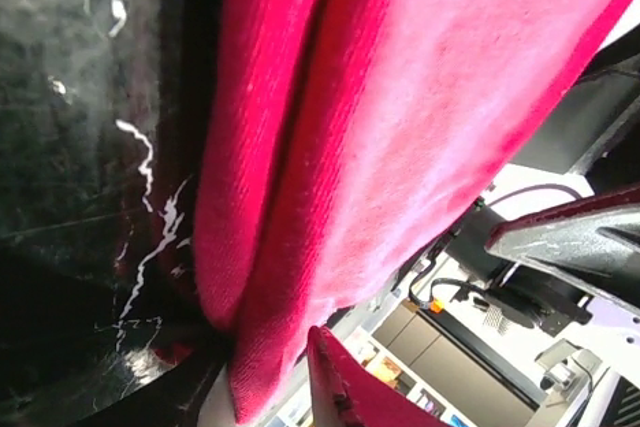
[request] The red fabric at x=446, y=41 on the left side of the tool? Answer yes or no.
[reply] No.
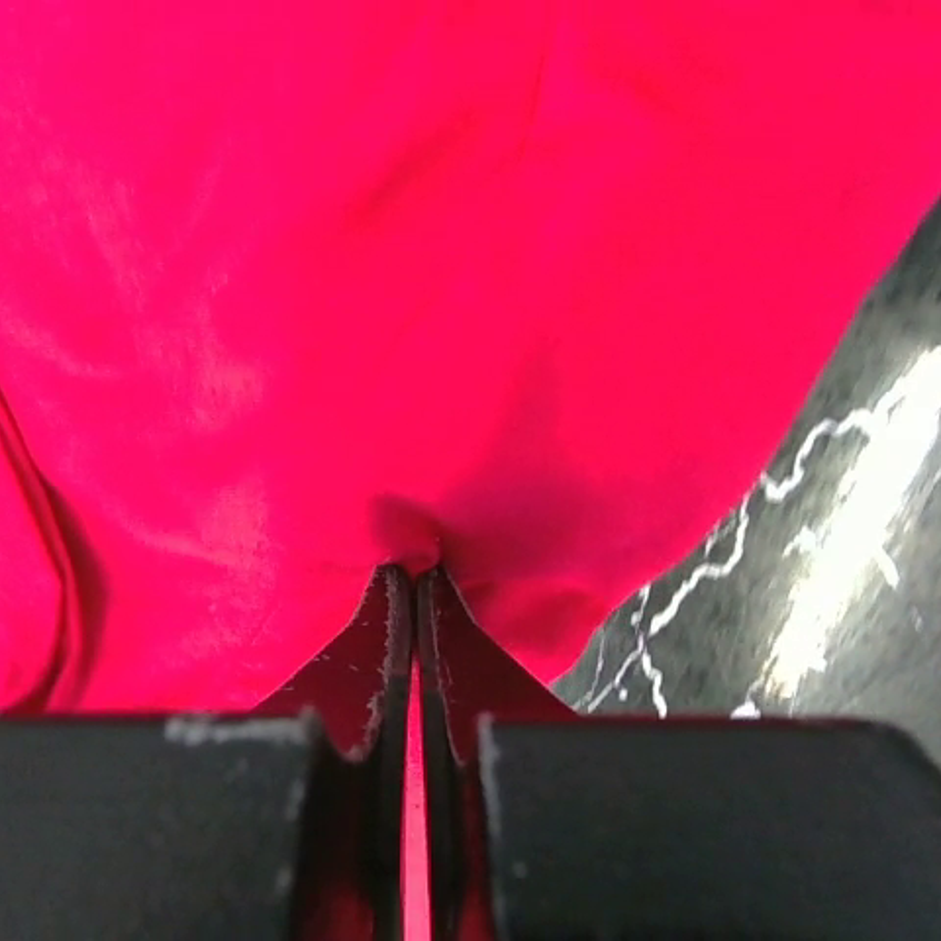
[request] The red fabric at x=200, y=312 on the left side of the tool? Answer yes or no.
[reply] Yes.
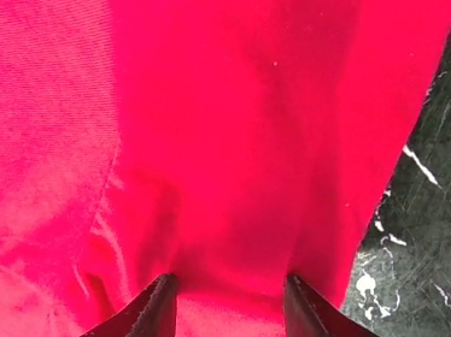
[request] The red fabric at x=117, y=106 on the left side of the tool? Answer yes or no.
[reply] Yes.
